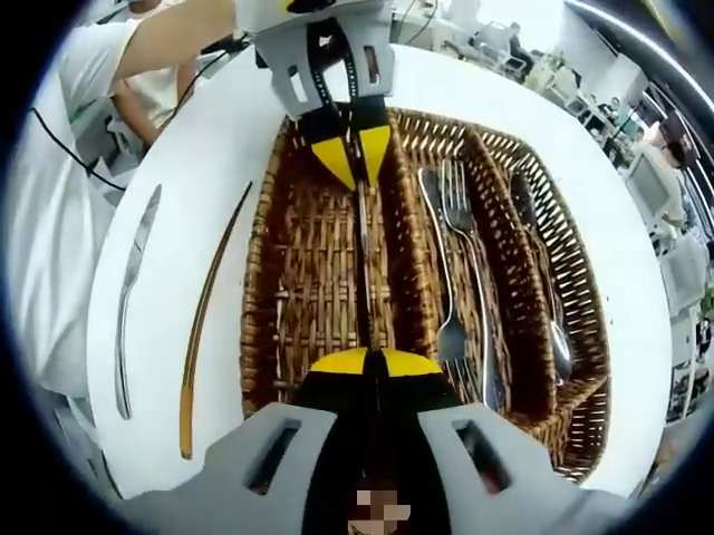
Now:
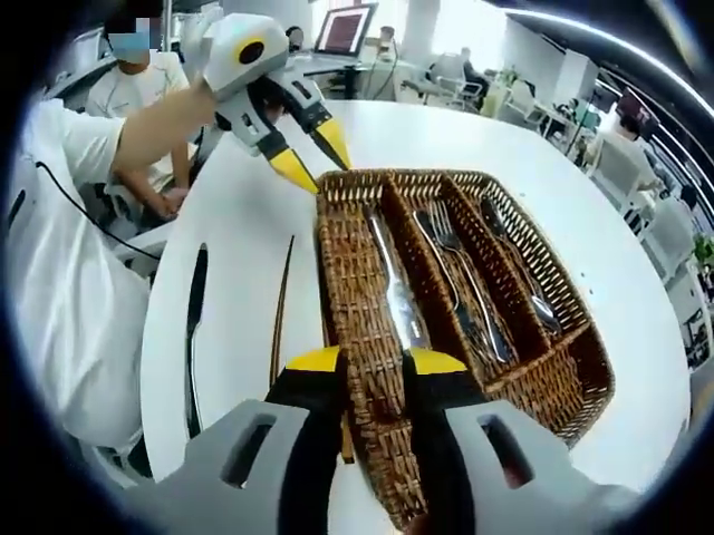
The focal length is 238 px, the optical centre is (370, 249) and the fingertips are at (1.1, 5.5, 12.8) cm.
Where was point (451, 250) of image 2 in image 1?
[459, 233]
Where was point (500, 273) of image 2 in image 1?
[519, 281]
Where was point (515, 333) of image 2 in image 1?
[516, 370]
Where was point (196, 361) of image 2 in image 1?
[126, 331]
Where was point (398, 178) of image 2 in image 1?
[406, 122]
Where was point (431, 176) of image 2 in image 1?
[451, 128]
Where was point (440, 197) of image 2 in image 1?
[459, 158]
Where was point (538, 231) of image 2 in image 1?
[577, 234]
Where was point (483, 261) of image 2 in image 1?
[501, 259]
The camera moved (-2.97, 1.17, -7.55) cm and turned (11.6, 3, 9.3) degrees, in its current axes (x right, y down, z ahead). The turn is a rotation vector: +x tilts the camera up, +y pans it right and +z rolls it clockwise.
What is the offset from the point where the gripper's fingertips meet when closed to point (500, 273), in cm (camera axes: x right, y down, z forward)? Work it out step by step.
Same point in image 1: (519, 281)
Lens distortion: large, but it mostly cancels out here
With the camera's turn undone = (519, 281) rotated by (-11.6, -3, -9.3) degrees = (515, 306)
Shift in y = 306 - 273 = 33 px
Pixels from centre = 306 - 249 = 57 px
Depth = (focal length * move down - pixels from centre * move ahead) / shift = (238 * 1.17 - 57 * (-7.55)) / 33 = (278.46 - (-430.35)) / 33 = 708.81 / 33 = 21.5 cm
Right of the camera ~ 13.2 cm
Down from the camera ~ 2.5 cm
From the fingertips = (right, down, depth) - fingertips = (13.2, 2.5, 21.5) - (1.1, 5.5, 12.8) = (12.1, -3.0, 8.7) cm
Would the fingertips close on that exact spot? no
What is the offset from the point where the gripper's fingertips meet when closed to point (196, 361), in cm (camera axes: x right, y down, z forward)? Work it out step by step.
Same point in image 1: (126, 331)
Lens distortion: too large to triangulate
Depth by eye ~ 15.2 cm
Right of the camera ~ -15.7 cm
Down from the camera ~ 10.1 cm
From the fingertips = (right, down, depth) - fingertips = (-15.7, 10.1, 15.2) - (1.1, 5.5, 12.8) = (-16.8, 4.6, 2.4) cm
Would the fingertips close on that exact spot? no
